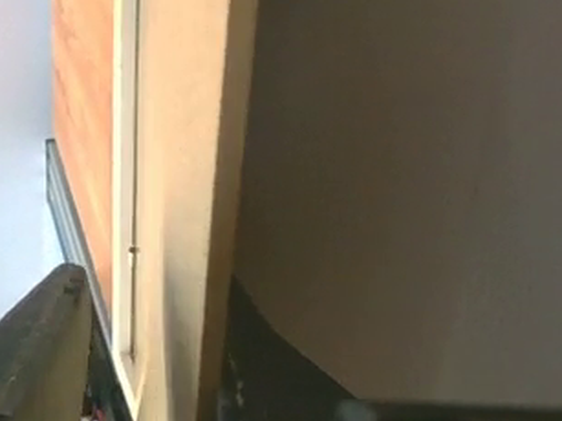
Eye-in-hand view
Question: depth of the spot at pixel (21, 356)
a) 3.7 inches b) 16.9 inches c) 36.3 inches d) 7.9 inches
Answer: a

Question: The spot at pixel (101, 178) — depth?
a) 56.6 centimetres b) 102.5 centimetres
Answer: a

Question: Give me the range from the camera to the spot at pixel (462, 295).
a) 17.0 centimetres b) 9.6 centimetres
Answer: a

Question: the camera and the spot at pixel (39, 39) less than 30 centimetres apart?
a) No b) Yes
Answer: a

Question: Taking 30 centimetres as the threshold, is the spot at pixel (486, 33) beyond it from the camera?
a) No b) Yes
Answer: a

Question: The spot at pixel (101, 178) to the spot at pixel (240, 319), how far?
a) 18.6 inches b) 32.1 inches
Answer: a

